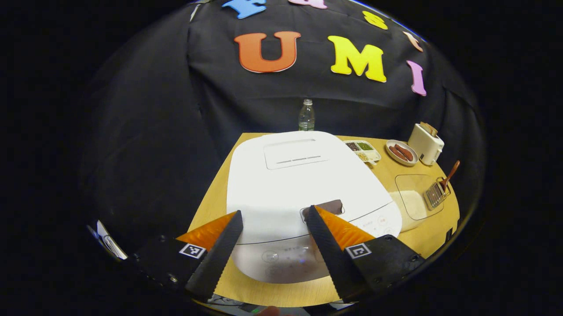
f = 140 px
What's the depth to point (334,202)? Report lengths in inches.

5.7 inches.

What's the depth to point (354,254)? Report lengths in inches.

2.3 inches.

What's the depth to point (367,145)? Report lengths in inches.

19.3 inches.

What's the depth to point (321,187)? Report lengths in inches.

6.5 inches.

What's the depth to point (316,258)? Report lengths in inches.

3.9 inches.

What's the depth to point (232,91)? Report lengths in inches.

20.6 inches.

